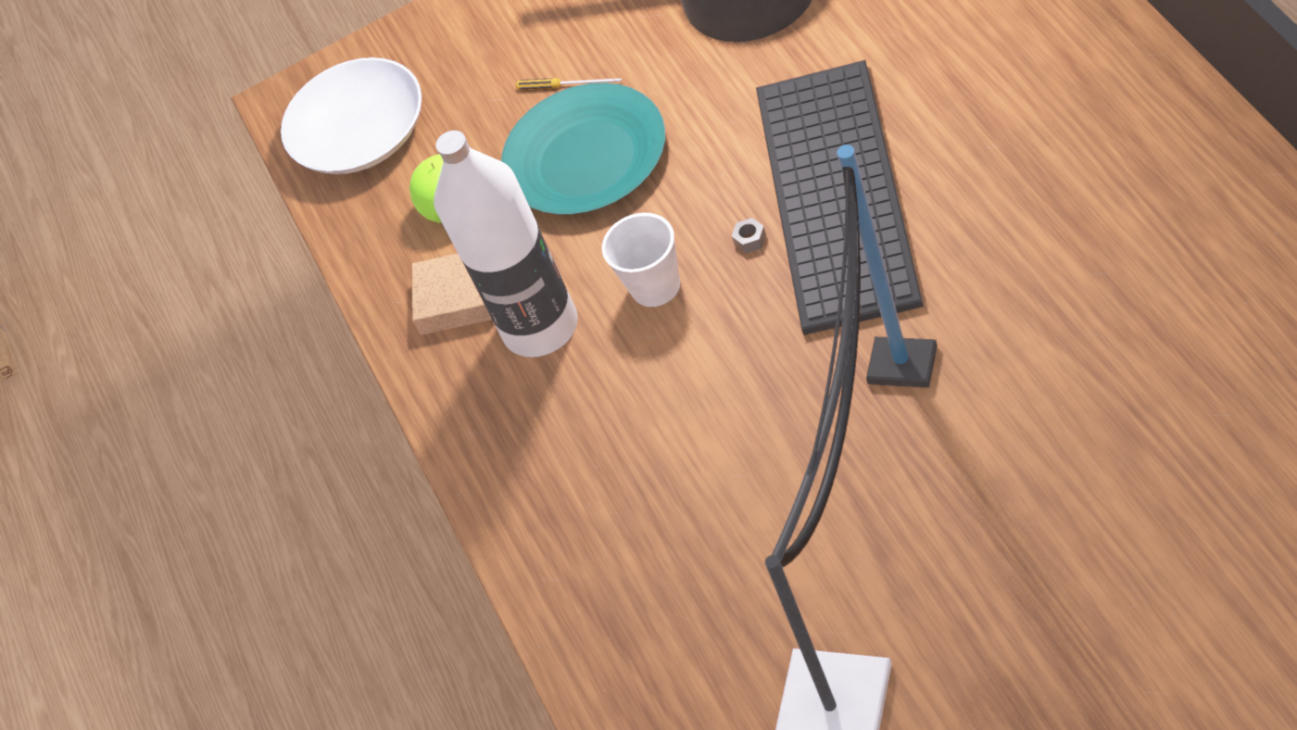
Query: I want to know how far the plate @ 585,147 is from the camera. Tell me briefly.
Result: The distance between the lens and the plate @ 585,147 is 2.52 m.
Query: I want to know how far the screwdriver @ 552,83 is from the camera. Tell me briefly.
Result: The distance between the lens and the screwdriver @ 552,83 is 2.58 m.
Query: I want to know how far the bottle @ 502,249 is from the camera. Tell me briefly.
Result: The distance between the lens and the bottle @ 502,249 is 2.22 m.
Query: I want to know how far the cup @ 644,258 is from the camera. Tell me briefly.
Result: The distance between the lens and the cup @ 644,258 is 2.38 m.
Query: I want to know how far the point at 304,39 is from the camera. Tell me briefly.
Result: The distance between the lens and the point at 304,39 is 3.72 m.
Query: I want to know how far the point at 629,224 is from the camera. Tell me briefly.
Result: The distance between the lens and the point at 629,224 is 2.35 m.
Query: In terms of distance from the camera, does the point at 115,493 exceed the point at 838,201?
Result: yes
